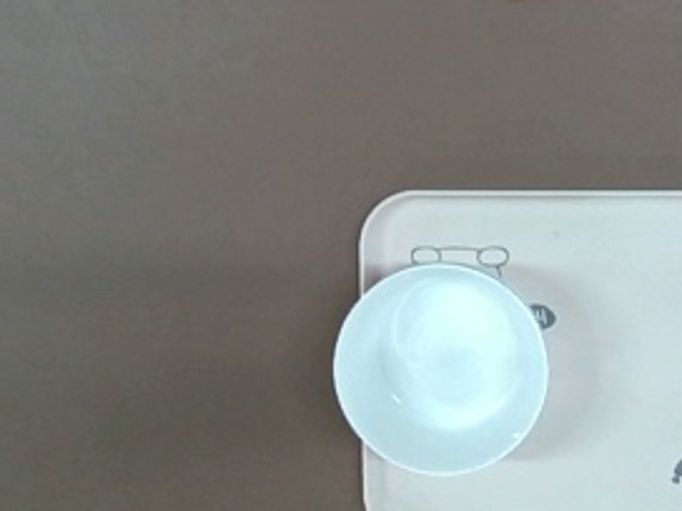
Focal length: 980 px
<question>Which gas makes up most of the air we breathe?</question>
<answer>Nitrogen</answer>
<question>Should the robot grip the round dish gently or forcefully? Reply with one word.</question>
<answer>Gently</answer>
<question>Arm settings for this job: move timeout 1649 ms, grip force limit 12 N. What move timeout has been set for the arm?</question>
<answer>The move timeout is set to 1649 ms.</answer>
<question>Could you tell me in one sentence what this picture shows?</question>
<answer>A white bowl, seen from above, sits near the corner of a pale tray with line drawings on a brown surface.</answer>
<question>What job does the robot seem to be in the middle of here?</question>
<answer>It seems to be placing a bowl on a tray or picking it up from there.</answer>
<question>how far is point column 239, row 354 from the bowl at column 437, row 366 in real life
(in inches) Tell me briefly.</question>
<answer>~5.0 inches</answer>
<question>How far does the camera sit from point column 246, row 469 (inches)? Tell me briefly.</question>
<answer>Maybe 25.2 inches.</answer>
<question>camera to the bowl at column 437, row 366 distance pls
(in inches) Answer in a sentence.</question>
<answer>That's 23.2 inches.</answer>
